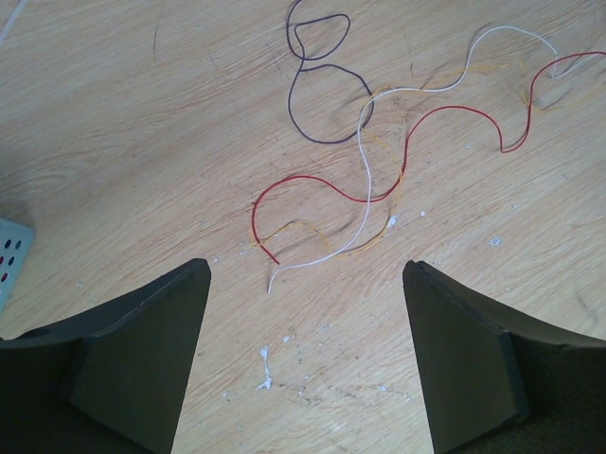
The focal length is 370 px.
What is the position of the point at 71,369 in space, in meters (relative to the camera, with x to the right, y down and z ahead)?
(-0.040, 0.024, 0.063)

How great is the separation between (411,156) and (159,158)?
0.26m

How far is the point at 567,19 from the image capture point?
17.15 inches

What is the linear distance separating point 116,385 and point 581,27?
0.58 meters

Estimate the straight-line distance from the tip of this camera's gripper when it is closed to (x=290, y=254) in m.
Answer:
0.22

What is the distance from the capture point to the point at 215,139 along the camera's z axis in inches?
14.63

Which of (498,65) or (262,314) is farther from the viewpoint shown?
(498,65)

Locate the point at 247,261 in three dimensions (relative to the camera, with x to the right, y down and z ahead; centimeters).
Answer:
(-5.4, 3.3, 36.3)

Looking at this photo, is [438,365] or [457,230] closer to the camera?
[438,365]

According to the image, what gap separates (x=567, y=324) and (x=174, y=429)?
0.43 meters

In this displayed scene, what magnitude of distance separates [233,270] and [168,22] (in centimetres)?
26.5

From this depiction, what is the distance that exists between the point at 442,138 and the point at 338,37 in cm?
15.8

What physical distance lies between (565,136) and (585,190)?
6.5cm

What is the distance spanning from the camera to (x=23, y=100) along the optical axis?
1.161 feet

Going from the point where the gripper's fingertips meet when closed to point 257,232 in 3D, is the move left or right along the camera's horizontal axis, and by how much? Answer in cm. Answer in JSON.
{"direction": "left", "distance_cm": 3.9}

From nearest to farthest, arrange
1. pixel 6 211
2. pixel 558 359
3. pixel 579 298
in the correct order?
pixel 558 359, pixel 6 211, pixel 579 298

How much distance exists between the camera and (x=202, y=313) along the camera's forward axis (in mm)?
142

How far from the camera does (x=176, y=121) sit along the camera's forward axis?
1.211 ft

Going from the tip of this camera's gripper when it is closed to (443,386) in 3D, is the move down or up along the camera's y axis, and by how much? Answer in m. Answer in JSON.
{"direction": "down", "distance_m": 0.027}

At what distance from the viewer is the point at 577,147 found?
1.376ft

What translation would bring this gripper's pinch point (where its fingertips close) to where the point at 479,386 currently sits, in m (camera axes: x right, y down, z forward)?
(0.046, 0.018, -0.067)

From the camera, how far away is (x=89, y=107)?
361mm

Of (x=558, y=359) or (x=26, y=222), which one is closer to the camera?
(x=558, y=359)

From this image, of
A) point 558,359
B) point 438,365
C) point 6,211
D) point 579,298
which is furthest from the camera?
point 579,298

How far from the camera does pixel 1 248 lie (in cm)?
30.3

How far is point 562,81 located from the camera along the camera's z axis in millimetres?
426

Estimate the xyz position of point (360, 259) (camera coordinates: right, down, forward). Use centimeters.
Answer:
(5.8, 3.2, 37.6)
